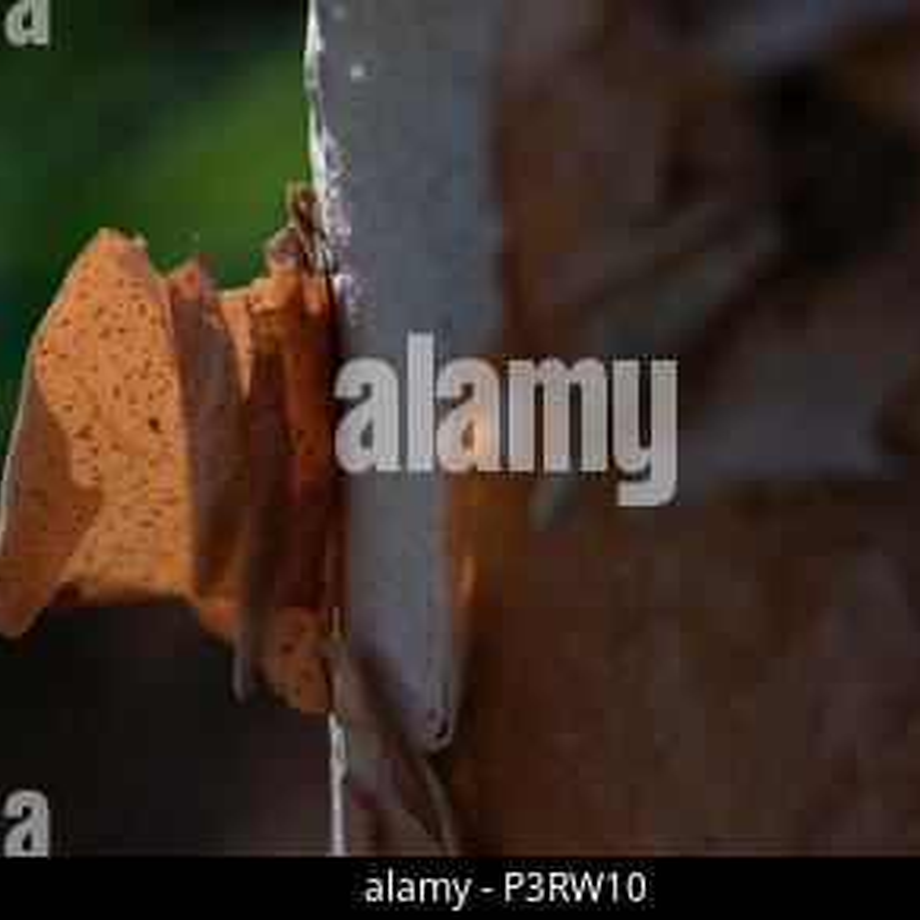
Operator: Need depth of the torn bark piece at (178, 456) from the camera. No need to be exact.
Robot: about 368 millimetres
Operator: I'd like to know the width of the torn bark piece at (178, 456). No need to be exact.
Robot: about 50 millimetres
